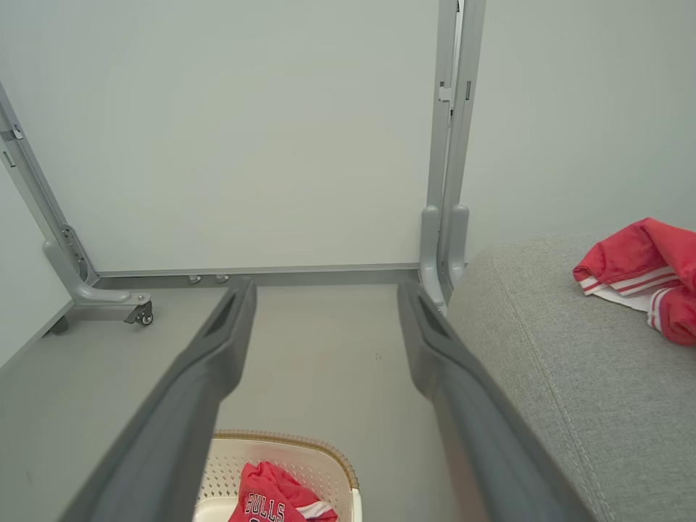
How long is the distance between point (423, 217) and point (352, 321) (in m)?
0.297

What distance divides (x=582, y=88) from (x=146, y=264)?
109.5 cm

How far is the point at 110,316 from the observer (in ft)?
3.008

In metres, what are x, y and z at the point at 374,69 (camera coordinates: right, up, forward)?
(0.051, 0.372, 0.696)

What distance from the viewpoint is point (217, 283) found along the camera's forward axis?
1.022m

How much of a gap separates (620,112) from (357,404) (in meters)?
0.762

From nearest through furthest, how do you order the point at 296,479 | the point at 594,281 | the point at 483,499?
the point at 483,499, the point at 594,281, the point at 296,479

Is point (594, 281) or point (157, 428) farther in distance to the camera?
point (594, 281)

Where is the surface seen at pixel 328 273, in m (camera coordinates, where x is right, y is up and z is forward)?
(-0.056, -0.038, 1.036)

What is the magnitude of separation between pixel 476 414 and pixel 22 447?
91.4cm

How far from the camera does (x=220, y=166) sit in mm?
799

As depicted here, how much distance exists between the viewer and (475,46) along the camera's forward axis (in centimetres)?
67.3

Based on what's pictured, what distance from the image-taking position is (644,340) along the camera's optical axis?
32.0cm

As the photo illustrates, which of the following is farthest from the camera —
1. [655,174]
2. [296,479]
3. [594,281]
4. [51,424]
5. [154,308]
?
[154,308]

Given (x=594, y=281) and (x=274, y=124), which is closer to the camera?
(x=594, y=281)

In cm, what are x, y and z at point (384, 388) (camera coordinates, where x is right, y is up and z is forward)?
(7.1, -25.1, 70.5)

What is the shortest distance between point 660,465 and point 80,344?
1075mm

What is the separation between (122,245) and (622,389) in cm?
104.8

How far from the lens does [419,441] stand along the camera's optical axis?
614 mm

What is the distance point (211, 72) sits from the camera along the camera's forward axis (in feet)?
2.277

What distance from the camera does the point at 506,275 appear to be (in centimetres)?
45.2

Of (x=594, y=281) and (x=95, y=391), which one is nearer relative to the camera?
(x=594, y=281)

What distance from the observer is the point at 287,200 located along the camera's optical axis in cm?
84.4
